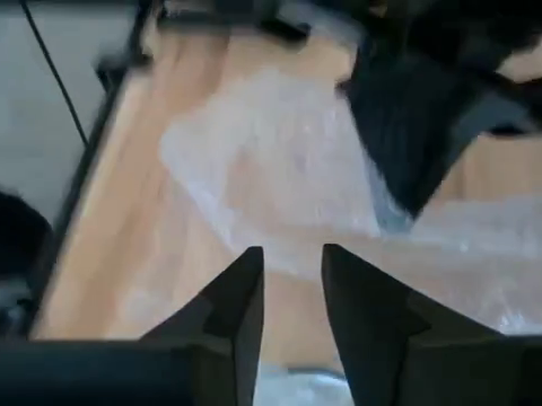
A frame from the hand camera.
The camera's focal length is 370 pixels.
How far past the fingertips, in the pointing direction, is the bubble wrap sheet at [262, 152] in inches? 8.4
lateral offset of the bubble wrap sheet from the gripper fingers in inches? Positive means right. -0.3
